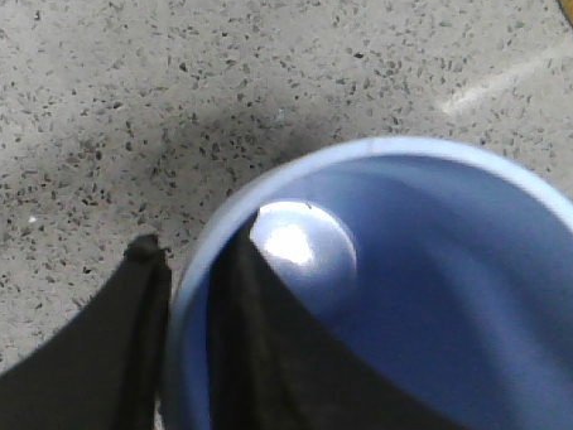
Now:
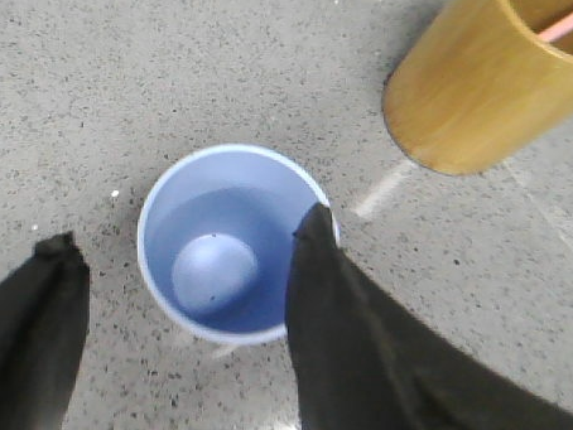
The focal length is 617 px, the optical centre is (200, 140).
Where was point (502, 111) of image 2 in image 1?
out of view
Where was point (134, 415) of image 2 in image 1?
out of view
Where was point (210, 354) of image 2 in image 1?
hidden
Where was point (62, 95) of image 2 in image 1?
out of view
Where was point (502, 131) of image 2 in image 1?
out of view
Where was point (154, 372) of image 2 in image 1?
hidden
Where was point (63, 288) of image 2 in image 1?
on the gripper
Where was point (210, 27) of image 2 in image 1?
out of view
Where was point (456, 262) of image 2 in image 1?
out of view
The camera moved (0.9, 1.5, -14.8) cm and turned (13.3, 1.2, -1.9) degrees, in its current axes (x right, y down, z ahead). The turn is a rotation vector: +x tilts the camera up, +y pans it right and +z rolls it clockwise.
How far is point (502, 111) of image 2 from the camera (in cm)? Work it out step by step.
Match in image 1: out of view, so can't triangulate
Estimated depth ≈ 28.8 cm
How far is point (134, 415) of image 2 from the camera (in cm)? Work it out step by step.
Match in image 1: out of view, so can't triangulate
Estimated depth ≈ 31.3 cm
